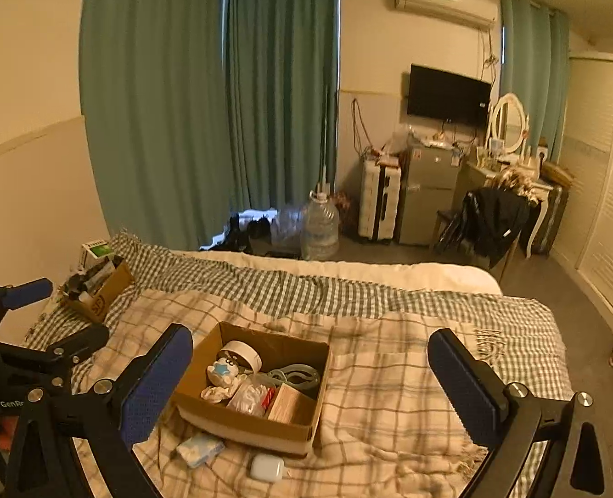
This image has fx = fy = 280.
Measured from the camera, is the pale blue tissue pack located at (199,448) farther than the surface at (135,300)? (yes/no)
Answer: No.
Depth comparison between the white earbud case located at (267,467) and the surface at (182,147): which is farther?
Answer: The surface at (182,147).
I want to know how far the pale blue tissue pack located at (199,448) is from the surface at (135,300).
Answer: 49.6 centimetres.
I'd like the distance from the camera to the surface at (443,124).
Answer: 199.9 centimetres.
